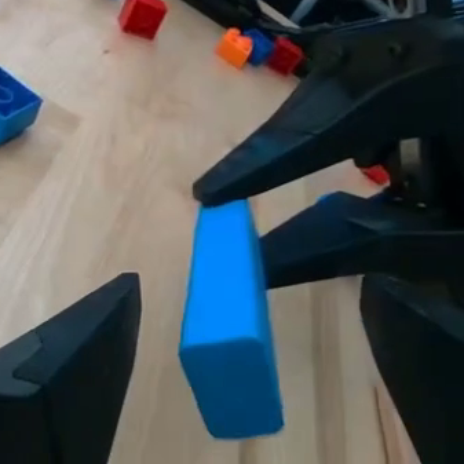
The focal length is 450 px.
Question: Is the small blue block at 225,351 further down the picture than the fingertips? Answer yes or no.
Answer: Yes.

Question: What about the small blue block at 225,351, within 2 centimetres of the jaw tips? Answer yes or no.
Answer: No.

